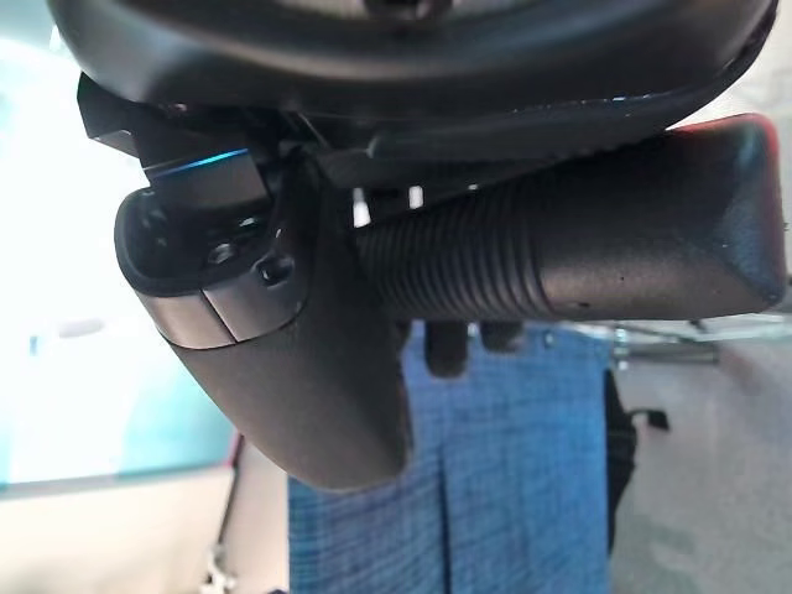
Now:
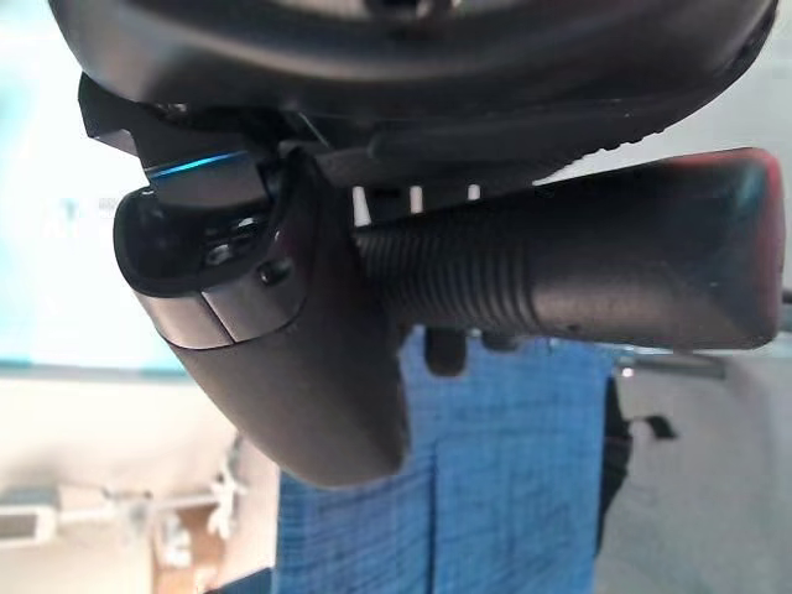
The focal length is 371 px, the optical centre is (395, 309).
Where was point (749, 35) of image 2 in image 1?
on the gripper
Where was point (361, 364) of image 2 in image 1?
on the gripper
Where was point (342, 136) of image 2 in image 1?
on the gripper
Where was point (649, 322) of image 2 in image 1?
on the gripper
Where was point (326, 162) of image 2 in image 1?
on the gripper
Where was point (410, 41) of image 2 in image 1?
on the gripper
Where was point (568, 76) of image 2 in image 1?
on the gripper
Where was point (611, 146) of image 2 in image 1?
on the gripper
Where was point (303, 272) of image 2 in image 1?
on the gripper
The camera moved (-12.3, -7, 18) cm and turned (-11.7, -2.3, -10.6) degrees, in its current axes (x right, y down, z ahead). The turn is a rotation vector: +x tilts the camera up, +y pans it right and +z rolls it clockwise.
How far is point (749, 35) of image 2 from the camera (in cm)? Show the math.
Same point in image 1: it moves with the camera, so can't triangulate
Depth ≈ 5.0 cm
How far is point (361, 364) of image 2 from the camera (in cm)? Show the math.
Same point in image 1: it moves with the camera, so can't triangulate
Depth ≈ 8.4 cm
